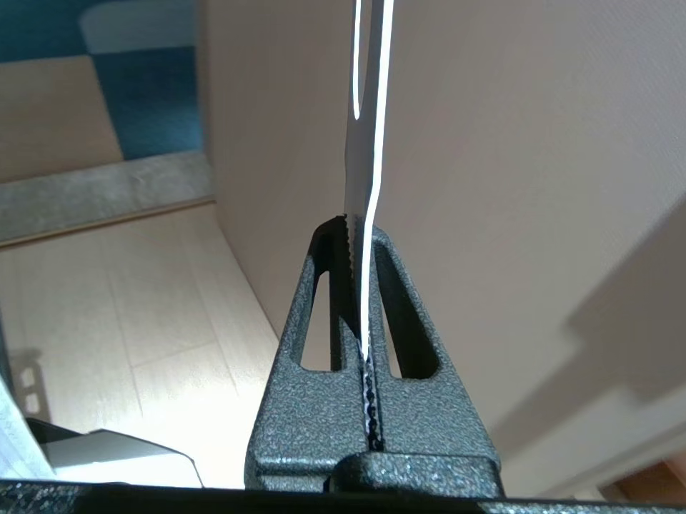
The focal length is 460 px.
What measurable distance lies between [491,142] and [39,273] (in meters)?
1.171

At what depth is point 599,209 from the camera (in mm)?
318

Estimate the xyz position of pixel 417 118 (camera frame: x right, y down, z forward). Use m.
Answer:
(0.070, -0.133, 0.450)

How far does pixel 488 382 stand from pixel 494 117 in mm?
256

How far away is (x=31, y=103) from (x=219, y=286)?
3.499ft

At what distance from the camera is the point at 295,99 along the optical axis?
666 mm

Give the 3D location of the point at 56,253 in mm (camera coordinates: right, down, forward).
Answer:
(-765, -10, 1164)

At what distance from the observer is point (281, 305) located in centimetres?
101.2

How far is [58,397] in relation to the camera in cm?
93.2

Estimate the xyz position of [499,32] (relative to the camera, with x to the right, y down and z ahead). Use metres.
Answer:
(0.112, -0.163, 0.343)

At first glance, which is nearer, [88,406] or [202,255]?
[88,406]

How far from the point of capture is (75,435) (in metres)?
0.682

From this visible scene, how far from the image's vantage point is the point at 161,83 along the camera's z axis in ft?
5.669

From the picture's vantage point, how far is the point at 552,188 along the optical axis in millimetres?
343

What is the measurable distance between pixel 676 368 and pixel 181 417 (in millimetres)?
894

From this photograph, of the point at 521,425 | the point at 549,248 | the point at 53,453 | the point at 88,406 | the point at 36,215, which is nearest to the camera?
the point at 549,248

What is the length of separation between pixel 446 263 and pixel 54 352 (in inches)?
37.25

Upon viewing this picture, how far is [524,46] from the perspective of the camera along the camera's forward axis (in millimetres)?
330

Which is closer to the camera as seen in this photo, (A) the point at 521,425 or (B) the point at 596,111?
(B) the point at 596,111

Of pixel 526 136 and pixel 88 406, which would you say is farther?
pixel 88 406

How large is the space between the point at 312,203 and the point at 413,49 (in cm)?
32.7

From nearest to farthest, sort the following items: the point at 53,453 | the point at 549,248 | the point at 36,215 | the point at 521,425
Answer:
the point at 549,248 < the point at 521,425 < the point at 53,453 < the point at 36,215

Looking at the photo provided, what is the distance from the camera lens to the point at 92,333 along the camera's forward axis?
1.037 metres
